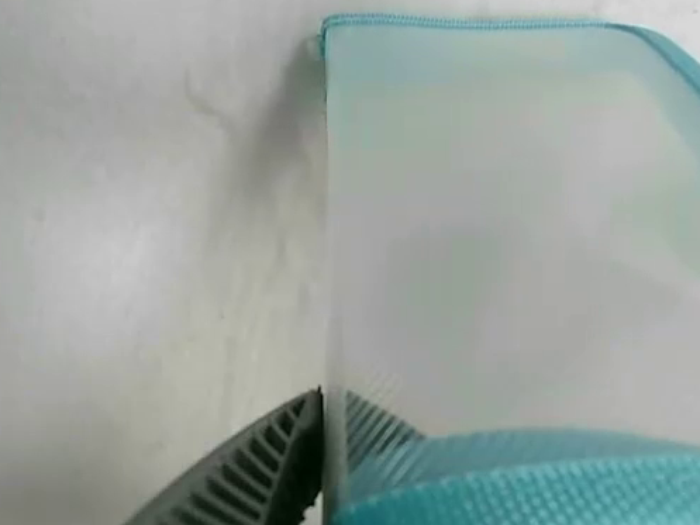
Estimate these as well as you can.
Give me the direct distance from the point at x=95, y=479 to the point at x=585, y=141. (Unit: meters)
0.241 meters

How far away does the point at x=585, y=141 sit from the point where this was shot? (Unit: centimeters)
22.4 centimeters

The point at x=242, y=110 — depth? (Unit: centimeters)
25.1 centimeters

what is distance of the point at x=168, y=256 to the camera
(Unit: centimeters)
26.0 centimeters

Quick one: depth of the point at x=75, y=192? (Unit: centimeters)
25.8 centimeters

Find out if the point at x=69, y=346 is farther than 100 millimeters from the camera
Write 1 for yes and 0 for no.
1

